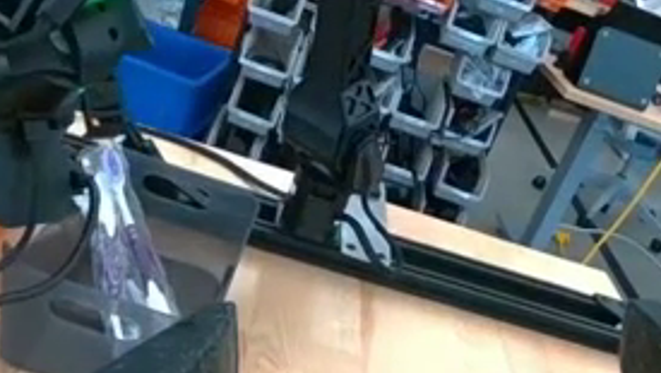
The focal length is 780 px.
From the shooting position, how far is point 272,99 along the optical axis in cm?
237.6

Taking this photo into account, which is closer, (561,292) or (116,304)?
(116,304)

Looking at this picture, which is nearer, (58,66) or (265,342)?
(58,66)

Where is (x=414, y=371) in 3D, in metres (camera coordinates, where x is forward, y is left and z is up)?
(0.638, -0.070, -0.153)

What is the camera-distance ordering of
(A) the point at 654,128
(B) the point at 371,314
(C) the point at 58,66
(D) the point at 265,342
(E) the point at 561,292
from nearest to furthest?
(C) the point at 58,66 → (D) the point at 265,342 → (B) the point at 371,314 → (E) the point at 561,292 → (A) the point at 654,128

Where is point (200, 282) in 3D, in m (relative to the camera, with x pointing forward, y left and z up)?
(0.643, 0.106, -0.080)

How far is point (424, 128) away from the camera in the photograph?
7.766 ft

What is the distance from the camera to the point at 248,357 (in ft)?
1.920

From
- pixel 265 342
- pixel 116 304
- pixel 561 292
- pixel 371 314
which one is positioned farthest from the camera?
pixel 561 292

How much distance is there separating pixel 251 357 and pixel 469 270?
0.957 feet

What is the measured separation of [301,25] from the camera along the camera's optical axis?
228.3cm

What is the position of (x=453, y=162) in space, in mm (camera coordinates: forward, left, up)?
(2489, -397, 77)

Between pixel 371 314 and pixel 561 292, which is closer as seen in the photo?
pixel 371 314

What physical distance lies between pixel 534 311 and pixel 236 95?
171.9 centimetres

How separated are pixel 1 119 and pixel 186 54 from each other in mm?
2086

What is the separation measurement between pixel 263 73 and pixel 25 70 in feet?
6.447

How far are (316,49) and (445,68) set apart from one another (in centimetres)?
179.2

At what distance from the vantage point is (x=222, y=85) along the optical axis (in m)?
2.354

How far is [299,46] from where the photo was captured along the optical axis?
7.646 ft

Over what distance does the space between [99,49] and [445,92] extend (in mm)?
2040

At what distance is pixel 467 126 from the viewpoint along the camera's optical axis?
7.860 feet

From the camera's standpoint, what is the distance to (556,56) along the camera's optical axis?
2.390 metres

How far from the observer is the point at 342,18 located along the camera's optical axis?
0.605 m
